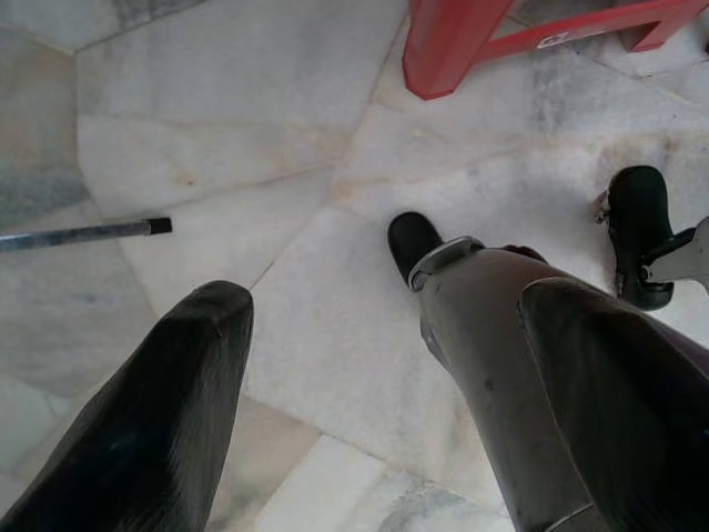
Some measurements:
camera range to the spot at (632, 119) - 587 mm
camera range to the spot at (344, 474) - 673 mm
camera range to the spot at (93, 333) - 664 mm
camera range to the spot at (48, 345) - 671 mm
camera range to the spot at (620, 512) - 69 mm
